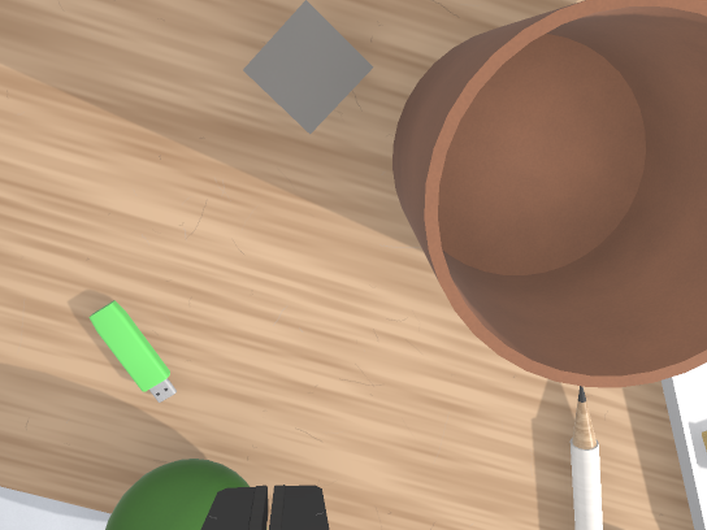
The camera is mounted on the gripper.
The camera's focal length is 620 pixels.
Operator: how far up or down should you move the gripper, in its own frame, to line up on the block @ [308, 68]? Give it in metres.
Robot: 0.071 m up
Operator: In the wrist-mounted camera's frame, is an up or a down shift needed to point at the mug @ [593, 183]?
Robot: up
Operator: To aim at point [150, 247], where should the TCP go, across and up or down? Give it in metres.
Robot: 0.054 m left; 0.009 m up
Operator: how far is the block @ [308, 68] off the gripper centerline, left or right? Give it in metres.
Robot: 0.005 m right
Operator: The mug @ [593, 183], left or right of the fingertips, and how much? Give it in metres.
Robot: 0.102 m right
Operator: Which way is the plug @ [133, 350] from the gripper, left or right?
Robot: left
